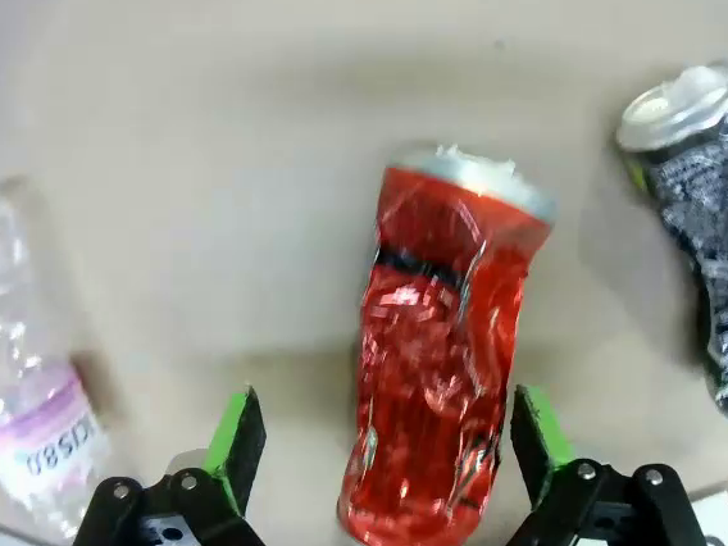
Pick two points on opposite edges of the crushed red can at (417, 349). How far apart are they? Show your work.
Actual span ≈ 4.5 cm
Opposite edges: (359, 340), (512, 365)
Span in pixels = sqrt((512 - 359)^2 + (365 - 340)^2) = 155 px
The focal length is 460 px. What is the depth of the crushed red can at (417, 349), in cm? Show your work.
Depth = focal length * actual span / span in pixels = 460 * 4.5 / 155 = 13.4 cm
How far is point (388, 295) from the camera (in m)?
0.126
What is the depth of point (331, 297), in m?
0.159
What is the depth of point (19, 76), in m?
0.132
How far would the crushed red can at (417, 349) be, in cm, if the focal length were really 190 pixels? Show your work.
Depth = focal length * actual span / span in pixels = 190 * 4.5 / 155 = 5.5 cm
